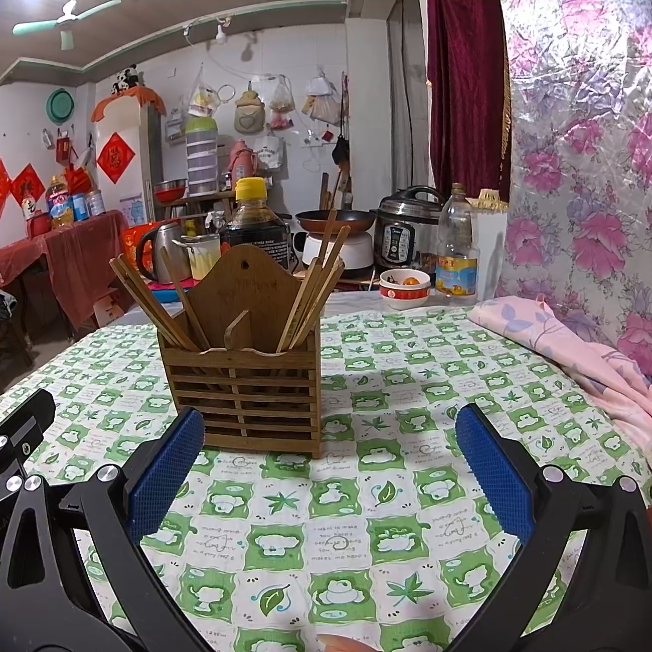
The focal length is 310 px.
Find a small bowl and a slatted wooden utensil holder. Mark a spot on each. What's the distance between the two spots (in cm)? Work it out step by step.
Small bowl: pixel (403, 297), depth ≈ 65.5 cm
Slatted wooden utensil holder: pixel (258, 399), depth ≈ 26.1 cm
Offset across the image ≈ 25.2 cm
Depth offset = 65.5 - 26.1 = 39.4 cm
Distance = √(offset across the image² + depth offset²) = √(25.2² + 39.4²) = 46.8 cm
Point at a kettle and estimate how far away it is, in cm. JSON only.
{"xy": [169, 234], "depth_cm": 96.0}
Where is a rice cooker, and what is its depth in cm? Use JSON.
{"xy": [405, 231], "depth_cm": 85.4}
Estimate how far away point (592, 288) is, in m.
0.38
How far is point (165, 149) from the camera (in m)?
2.06
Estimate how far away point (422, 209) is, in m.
0.86
